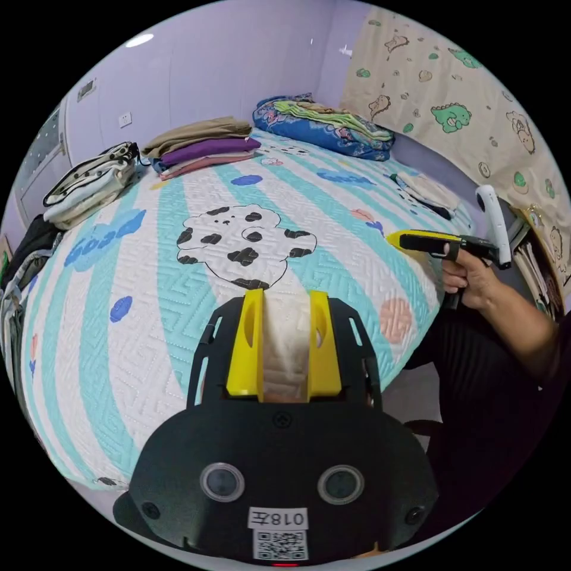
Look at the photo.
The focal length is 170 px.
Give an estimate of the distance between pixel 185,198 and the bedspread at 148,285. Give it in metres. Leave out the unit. 0.268
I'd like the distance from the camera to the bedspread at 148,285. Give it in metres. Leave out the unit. 0.189
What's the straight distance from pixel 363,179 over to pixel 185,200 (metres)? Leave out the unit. 0.659
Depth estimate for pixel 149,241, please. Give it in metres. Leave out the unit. 0.237
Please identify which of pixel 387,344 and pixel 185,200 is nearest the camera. pixel 387,344
